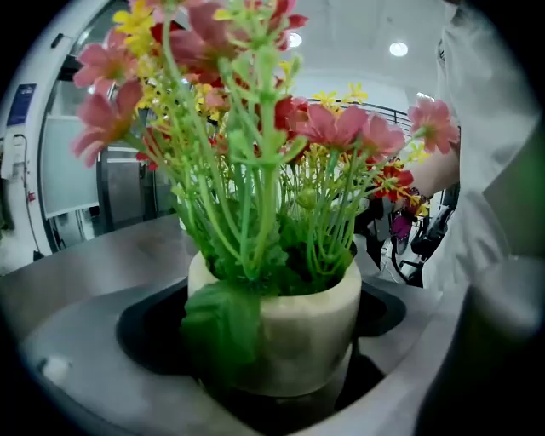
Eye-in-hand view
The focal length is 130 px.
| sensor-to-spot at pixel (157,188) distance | 1.87 m |
